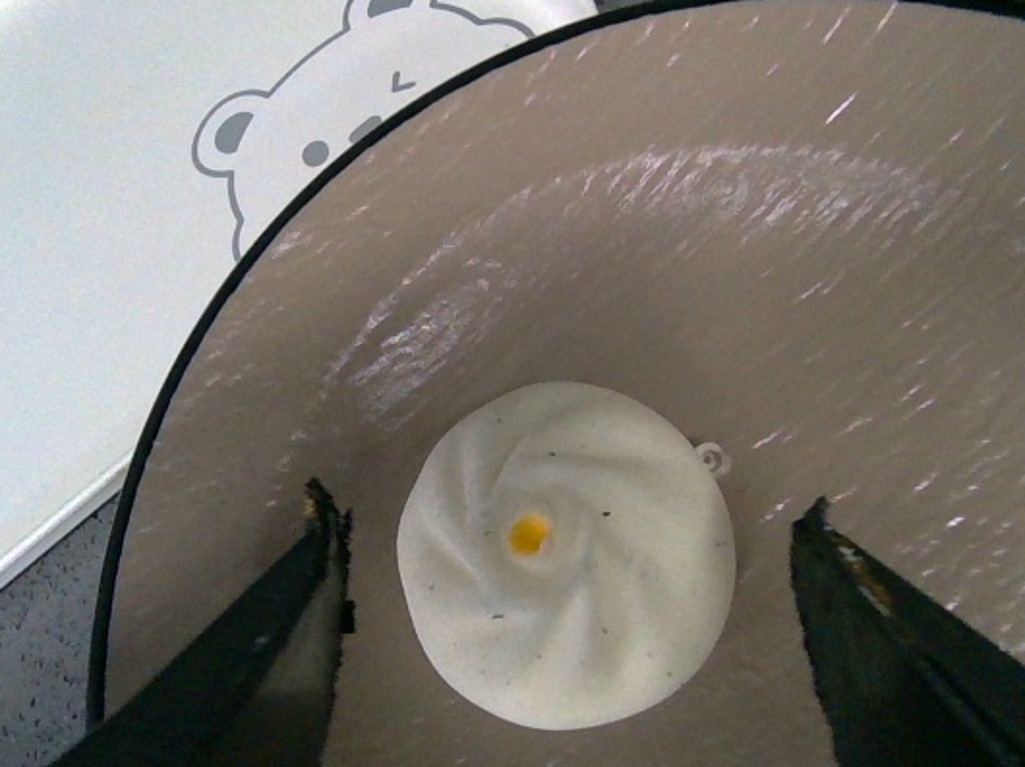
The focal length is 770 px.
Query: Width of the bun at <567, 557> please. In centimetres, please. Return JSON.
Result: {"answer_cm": 5}
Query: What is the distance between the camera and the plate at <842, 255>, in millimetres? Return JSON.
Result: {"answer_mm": 146}
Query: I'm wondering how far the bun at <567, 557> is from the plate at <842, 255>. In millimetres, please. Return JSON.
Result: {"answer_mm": 80}
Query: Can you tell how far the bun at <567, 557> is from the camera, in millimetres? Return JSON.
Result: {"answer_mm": 119}
